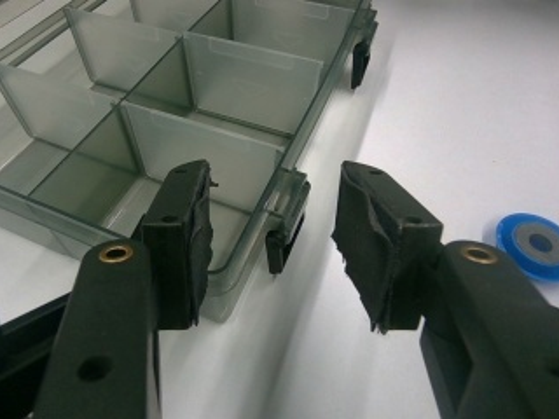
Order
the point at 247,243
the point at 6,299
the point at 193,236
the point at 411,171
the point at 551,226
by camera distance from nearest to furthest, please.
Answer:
the point at 193,236 < the point at 247,243 < the point at 6,299 < the point at 551,226 < the point at 411,171

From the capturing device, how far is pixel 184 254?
0.070 m

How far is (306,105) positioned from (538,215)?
107mm

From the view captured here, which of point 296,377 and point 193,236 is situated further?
point 296,377

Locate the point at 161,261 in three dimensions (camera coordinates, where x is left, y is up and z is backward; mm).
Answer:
(22, -10, -69)

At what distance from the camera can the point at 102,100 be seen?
0.134 meters

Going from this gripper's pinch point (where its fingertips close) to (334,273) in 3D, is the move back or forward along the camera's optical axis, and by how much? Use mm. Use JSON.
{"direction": "forward", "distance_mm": 36}

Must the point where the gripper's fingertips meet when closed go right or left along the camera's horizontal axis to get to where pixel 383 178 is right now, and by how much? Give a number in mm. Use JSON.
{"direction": "right", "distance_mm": 29}

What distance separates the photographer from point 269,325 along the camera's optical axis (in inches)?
5.12

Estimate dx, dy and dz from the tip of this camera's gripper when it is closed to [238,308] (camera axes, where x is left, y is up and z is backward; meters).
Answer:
(0.010, -0.039, -0.025)

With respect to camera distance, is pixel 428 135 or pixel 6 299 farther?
pixel 428 135

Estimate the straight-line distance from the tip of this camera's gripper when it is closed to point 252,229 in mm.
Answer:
11

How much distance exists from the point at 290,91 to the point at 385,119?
6.1cm

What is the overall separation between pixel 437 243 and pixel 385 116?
141 mm

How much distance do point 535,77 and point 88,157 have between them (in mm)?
243

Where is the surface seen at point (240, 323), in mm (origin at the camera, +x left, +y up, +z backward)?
(14, -39, -130)

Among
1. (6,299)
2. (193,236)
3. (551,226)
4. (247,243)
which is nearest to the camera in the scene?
(193,236)

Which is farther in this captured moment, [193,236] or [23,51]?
[23,51]

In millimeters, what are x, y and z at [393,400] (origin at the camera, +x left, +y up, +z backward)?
(-35, -59, -119)

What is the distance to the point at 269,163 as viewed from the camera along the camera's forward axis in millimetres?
127

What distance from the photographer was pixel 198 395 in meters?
0.115

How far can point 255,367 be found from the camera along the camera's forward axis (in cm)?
12.1

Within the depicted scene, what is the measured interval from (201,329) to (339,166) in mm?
95

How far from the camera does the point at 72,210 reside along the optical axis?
5.05 inches

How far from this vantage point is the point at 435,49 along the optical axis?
0.798 feet

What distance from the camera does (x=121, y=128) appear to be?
0.453ft
